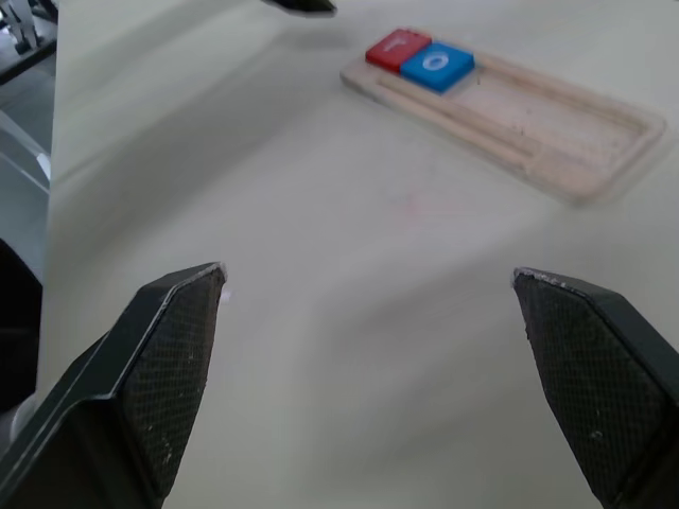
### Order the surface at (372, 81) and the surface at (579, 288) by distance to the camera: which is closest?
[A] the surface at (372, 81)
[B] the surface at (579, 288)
B

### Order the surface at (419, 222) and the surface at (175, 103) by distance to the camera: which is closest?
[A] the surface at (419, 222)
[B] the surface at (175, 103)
A

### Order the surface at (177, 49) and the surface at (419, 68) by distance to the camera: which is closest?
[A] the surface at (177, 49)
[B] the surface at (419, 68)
B

